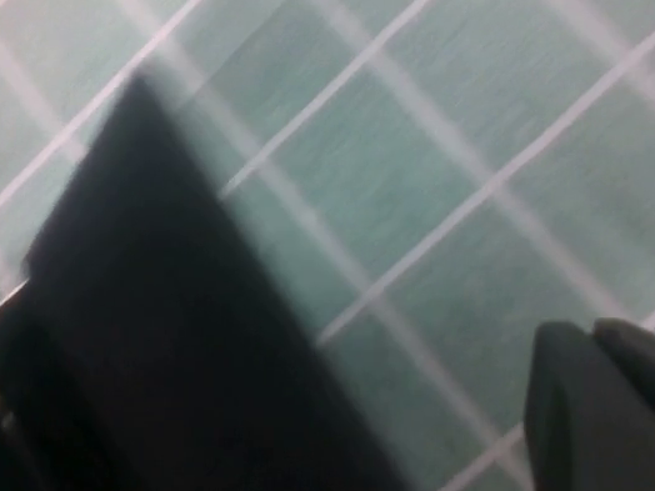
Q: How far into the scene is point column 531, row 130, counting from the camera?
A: Approximately 0.189 m.
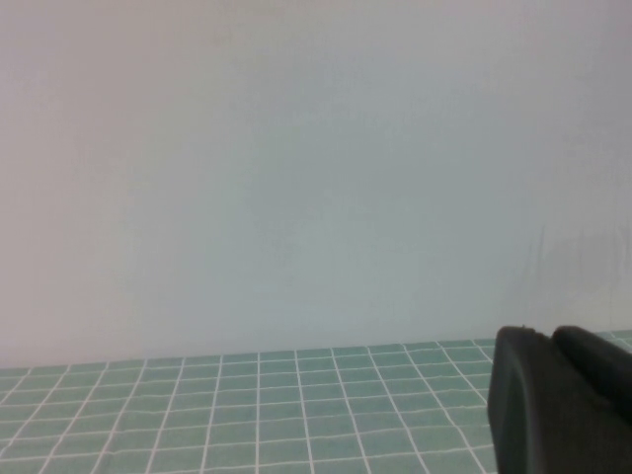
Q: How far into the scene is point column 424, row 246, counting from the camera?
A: Approximately 0.703 m.
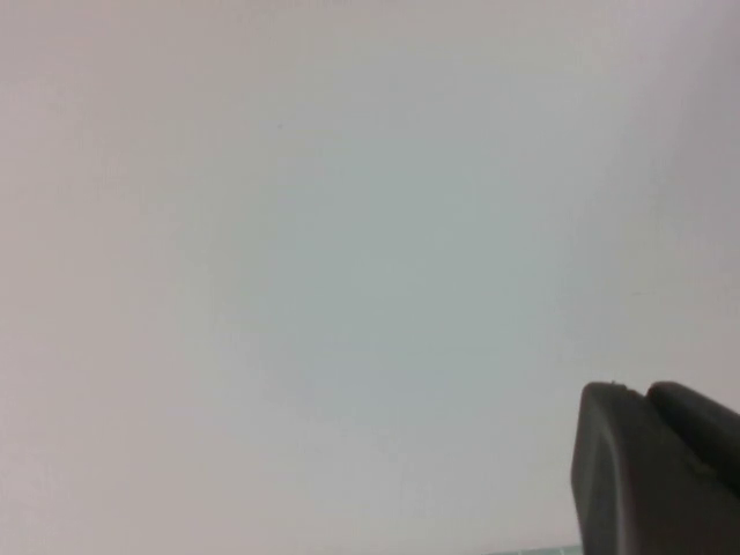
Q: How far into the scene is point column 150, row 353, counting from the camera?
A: Approximately 0.657 m.
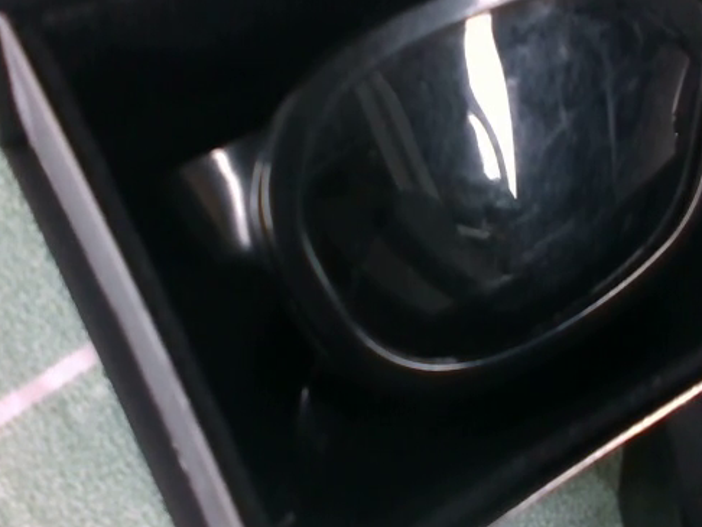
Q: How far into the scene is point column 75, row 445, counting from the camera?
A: Approximately 0.103 m.
